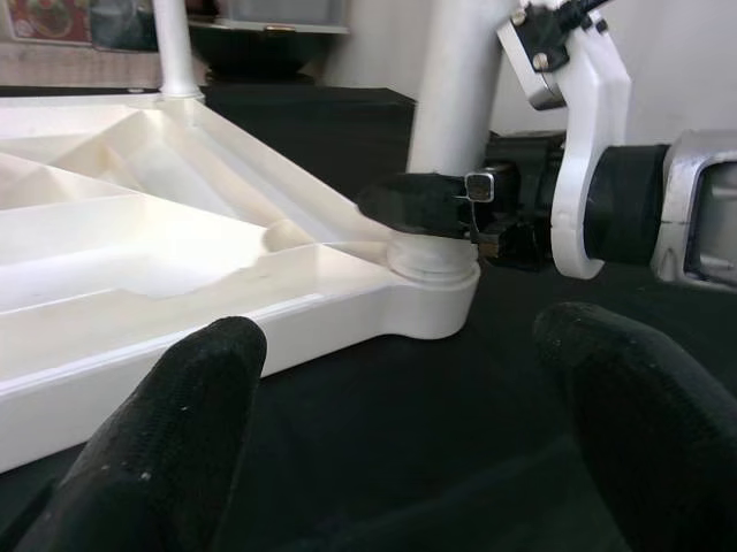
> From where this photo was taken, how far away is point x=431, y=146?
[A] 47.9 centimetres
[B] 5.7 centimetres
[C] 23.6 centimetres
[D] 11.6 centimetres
[C]
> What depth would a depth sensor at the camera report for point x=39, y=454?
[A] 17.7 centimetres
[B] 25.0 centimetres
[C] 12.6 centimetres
[A]
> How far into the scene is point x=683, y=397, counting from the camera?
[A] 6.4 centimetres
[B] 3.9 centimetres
[A]
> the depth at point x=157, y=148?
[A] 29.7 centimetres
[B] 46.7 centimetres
[B]
